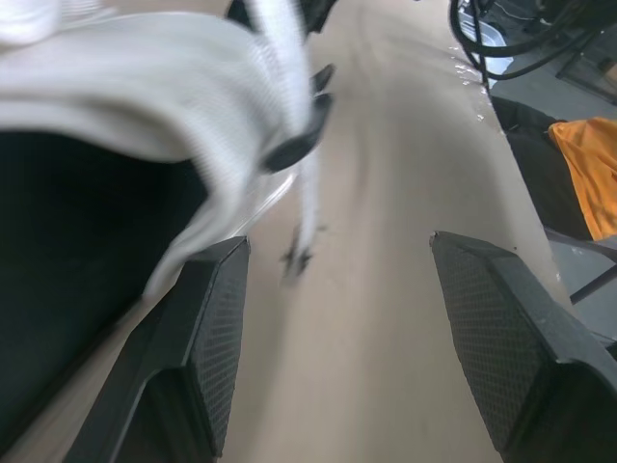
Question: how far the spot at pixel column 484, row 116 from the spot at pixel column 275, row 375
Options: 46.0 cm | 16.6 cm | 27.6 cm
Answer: 27.6 cm

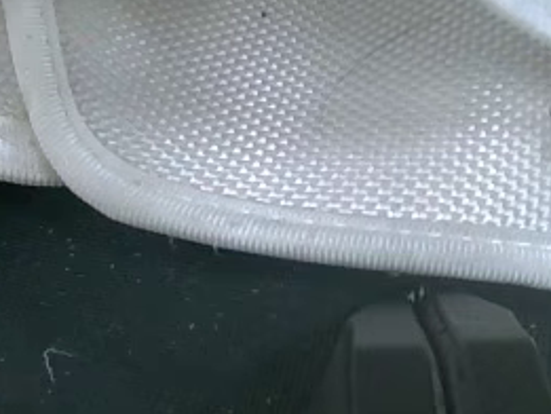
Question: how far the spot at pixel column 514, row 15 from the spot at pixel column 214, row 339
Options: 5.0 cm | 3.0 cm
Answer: 5.0 cm

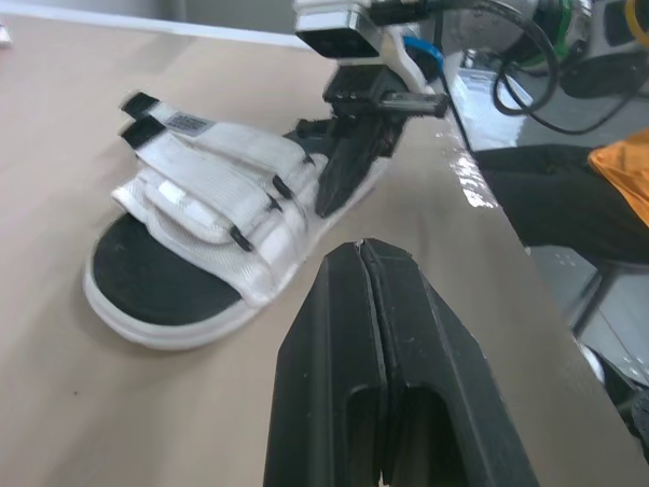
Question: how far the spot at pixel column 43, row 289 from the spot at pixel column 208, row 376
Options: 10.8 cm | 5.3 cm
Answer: 10.8 cm

